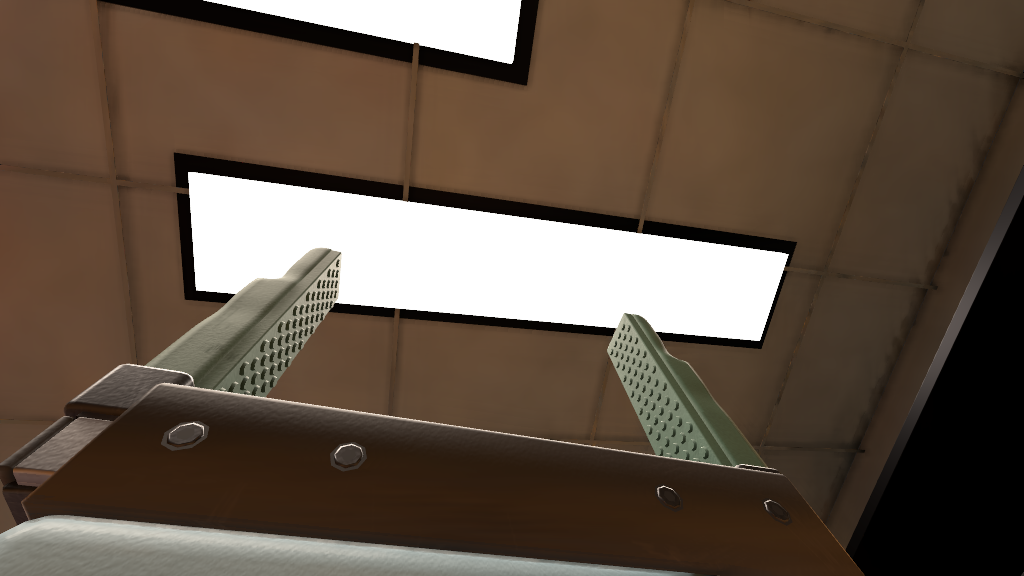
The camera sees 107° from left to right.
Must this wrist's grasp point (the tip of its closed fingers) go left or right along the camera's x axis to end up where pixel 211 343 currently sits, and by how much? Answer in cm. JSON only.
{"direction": "left", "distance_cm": 5.4}

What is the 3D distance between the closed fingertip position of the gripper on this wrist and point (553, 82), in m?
1.58

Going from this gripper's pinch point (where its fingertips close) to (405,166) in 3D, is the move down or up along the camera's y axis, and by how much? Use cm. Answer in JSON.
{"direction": "up", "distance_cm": 47.5}

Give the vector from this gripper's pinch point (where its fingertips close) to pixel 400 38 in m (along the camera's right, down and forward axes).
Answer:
(-0.383, -0.886, 1.196)

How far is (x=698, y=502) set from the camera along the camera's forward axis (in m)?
0.06

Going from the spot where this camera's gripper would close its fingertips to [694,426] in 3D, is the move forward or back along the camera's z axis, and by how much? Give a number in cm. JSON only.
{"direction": "back", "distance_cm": 4.9}

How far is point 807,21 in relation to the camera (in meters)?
1.53

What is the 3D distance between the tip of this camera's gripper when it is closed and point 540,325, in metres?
1.62

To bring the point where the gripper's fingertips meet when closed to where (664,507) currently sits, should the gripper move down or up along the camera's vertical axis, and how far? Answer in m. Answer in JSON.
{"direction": "down", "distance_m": 0.028}

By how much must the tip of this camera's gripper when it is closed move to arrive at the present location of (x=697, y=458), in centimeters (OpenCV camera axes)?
(5.9, 3.8, -5.3)

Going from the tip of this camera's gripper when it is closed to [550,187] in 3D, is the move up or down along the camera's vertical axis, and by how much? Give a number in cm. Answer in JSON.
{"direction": "up", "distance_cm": 42.9}

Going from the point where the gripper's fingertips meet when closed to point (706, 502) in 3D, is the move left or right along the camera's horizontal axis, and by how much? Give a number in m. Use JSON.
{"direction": "right", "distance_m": 0.043}

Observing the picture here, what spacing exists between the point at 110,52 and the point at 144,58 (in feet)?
0.33

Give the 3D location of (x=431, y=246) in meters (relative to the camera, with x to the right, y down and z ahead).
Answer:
(-0.326, -0.168, 1.551)

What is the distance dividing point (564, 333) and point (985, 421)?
144.9cm

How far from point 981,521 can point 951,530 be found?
0.415 ft

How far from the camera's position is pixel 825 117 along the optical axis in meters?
1.69

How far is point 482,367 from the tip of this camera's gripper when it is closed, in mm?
1684

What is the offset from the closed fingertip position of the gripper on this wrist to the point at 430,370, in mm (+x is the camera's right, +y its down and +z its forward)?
(-364, 372, 1606)

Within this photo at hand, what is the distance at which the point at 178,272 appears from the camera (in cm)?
149.7
